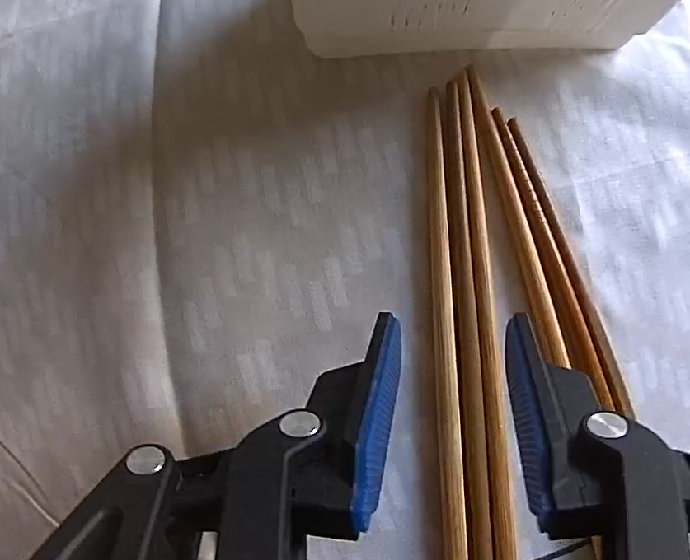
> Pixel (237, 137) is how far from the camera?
17 centimeters
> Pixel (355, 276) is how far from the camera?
16 centimeters
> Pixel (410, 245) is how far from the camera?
16 centimeters
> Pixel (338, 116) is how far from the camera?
17 centimeters
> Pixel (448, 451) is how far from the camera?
15 centimeters
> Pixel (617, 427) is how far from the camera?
7 centimeters
